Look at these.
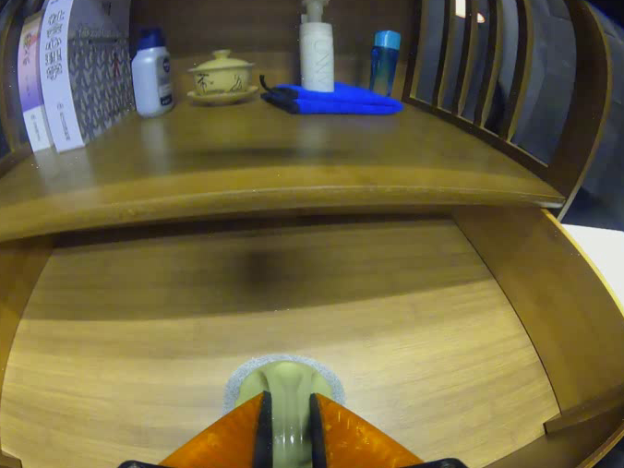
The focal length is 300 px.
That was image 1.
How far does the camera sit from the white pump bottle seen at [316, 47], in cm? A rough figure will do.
30
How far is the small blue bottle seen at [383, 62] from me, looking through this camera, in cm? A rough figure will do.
33
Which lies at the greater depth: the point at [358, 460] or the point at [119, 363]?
point at [119, 363]
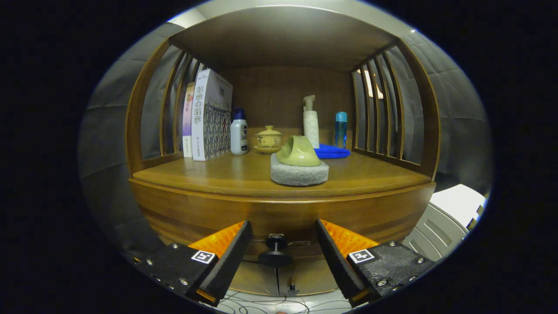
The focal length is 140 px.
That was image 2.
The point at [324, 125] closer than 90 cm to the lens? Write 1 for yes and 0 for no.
1
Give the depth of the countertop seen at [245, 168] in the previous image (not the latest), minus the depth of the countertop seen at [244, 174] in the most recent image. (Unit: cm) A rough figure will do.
-3
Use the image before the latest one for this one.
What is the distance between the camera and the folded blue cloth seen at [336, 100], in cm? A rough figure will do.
29
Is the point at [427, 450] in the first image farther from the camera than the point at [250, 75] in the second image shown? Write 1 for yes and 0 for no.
0
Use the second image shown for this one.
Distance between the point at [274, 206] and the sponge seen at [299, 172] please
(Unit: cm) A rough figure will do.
5
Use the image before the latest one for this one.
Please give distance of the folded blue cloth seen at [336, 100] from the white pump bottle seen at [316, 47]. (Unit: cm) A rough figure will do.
11
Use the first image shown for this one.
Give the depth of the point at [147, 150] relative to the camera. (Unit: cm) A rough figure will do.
20
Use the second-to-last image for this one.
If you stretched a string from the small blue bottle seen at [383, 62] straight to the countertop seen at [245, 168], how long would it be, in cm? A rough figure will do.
30
